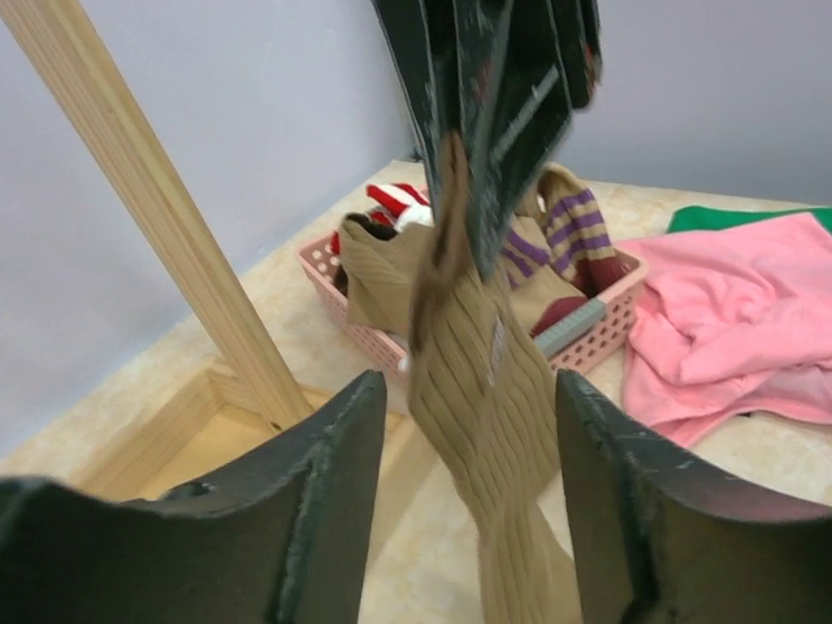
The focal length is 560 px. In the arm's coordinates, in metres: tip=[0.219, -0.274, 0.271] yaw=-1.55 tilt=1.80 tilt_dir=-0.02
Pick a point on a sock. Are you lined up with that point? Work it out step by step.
Sock: pixel (481, 390)
Spot straight below the gripper: below the image
Offset right in the image ≈ 0.001 m
Offset up in the image ≈ 0.013 m
Image right, in the arm's axes = (cos(yaw), sin(yaw)) = (cos(-1.55), sin(-1.55)) = (0.021, -1.000)
Image up, in the arm's axes = (-sin(yaw), cos(yaw)) = (1.000, 0.021)
Move = offset right * image right + offset up * image up = 0.001 * (0.021, -1.000) + 0.013 * (1.000, 0.021) = (0.013, -0.001) m
New position = tip + move = (0.219, -0.274) + (0.013, -0.001) = (0.232, -0.275) m
Length of the move = sqrt(0.013^2 + (-0.001)^2) = 0.013 m
Lined up (within 0.02 m)? 0.013 < 0.02, so yes
